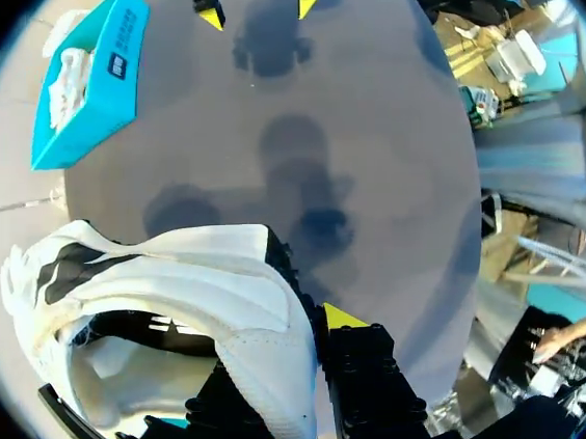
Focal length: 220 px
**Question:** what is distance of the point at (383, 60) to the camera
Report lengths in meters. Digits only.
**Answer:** 0.291

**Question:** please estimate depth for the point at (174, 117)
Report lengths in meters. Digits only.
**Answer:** 0.318

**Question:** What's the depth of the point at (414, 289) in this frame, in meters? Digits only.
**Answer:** 0.358

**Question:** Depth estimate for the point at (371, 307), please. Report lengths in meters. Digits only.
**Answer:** 0.366

